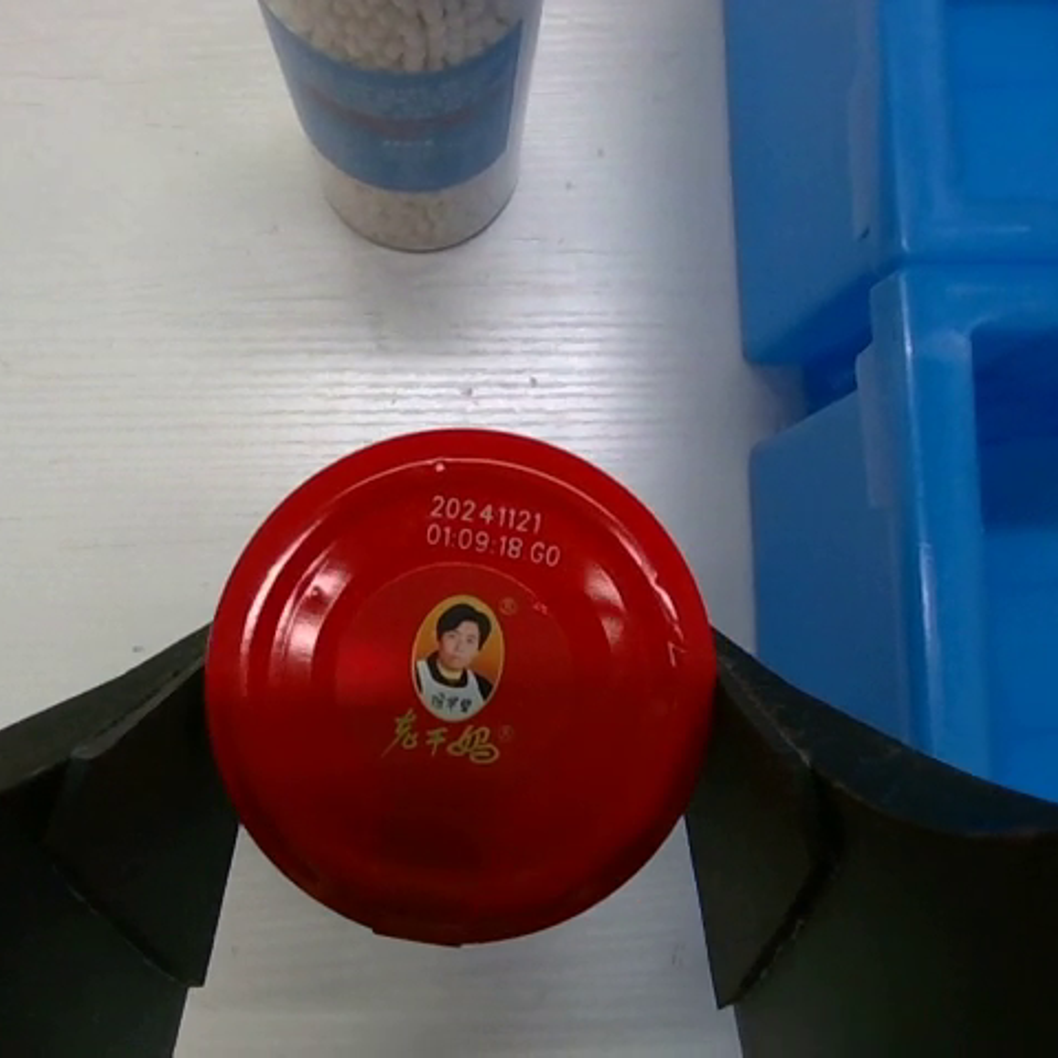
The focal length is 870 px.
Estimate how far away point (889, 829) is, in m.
0.063
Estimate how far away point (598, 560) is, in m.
0.110
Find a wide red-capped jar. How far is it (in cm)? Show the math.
Location: (461, 671)
Edge pixels: (460, 430), (460, 942)
Size in pixels = 942 - 430 = 512 px
Physical size ~ 6.5 cm
Distance from the camera = focal length * physical size / size in pixels = 870 * 6.5 / 512 = 11.0 cm
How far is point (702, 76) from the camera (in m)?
0.257
